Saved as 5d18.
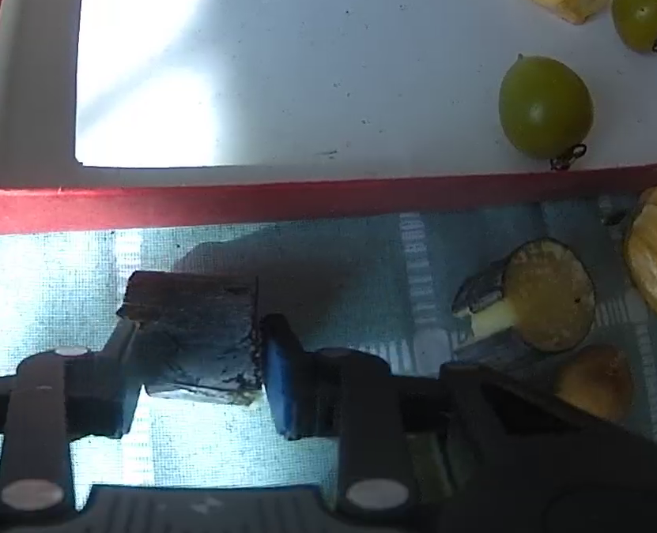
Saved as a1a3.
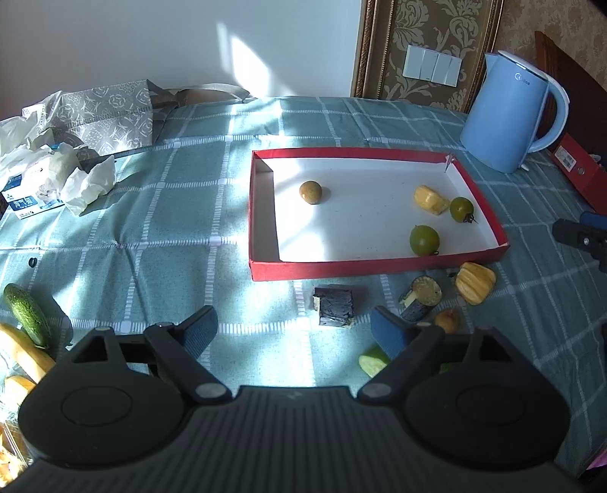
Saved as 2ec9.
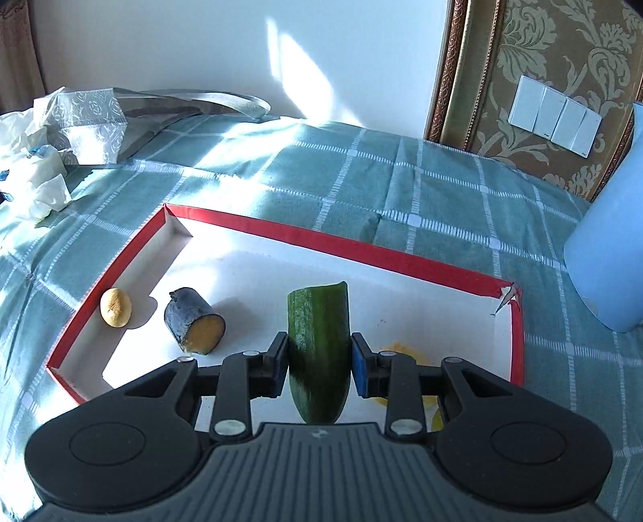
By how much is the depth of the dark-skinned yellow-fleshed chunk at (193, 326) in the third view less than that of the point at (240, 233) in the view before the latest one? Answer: 14.3 centimetres.
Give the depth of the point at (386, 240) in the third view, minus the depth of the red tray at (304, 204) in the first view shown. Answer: 10.2 centimetres.
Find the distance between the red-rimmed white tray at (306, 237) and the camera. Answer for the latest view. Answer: 23.3 centimetres.
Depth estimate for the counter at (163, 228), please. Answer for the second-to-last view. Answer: 31.6 centimetres.
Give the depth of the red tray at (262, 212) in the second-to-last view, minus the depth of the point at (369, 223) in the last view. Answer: 5.3 centimetres.
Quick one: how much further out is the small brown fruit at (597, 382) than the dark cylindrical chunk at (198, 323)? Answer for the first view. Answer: 2.9 centimetres.
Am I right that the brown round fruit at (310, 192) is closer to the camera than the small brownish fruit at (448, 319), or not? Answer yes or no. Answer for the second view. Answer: No.
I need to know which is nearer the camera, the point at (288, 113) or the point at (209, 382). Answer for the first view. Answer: The point at (209, 382).
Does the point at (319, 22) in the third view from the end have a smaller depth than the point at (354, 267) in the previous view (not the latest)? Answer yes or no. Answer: Yes.
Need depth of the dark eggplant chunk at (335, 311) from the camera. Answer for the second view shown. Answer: 23.2 centimetres.
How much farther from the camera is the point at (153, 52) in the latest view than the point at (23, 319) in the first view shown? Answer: 34.2 centimetres.
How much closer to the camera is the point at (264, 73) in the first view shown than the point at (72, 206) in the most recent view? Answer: 10.6 centimetres.
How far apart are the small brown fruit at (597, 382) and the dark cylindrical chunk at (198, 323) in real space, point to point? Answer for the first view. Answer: 12.0 centimetres.
